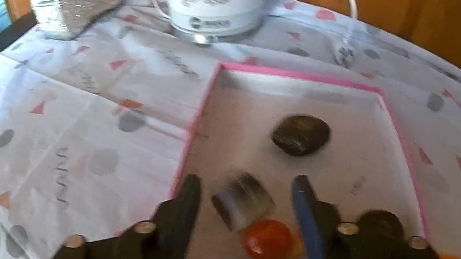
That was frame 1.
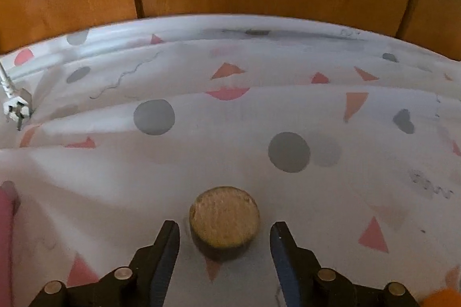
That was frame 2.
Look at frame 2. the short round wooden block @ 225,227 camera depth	11.2 centimeters
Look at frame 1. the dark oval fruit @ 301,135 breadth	3.9 centimeters
